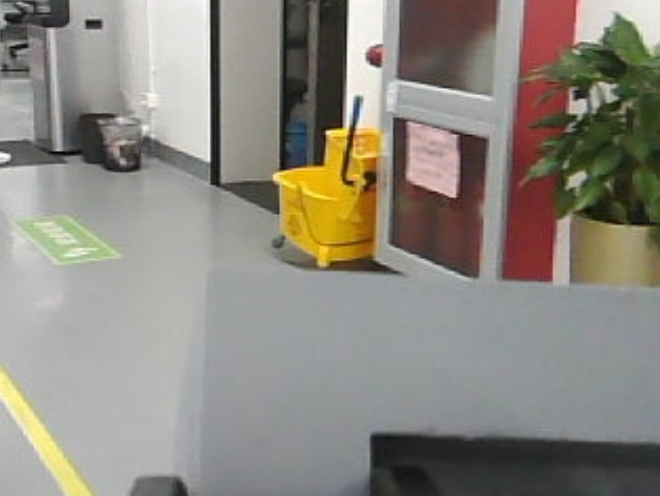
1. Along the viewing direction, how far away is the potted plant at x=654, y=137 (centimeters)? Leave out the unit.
259.2
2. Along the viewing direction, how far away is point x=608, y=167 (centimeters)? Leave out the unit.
260.1
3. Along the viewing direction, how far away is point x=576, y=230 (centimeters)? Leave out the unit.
282.3
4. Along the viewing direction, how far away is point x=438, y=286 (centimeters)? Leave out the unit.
13.8
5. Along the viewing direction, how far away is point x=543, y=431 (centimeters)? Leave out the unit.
13.8
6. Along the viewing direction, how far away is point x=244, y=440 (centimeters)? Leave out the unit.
11.6
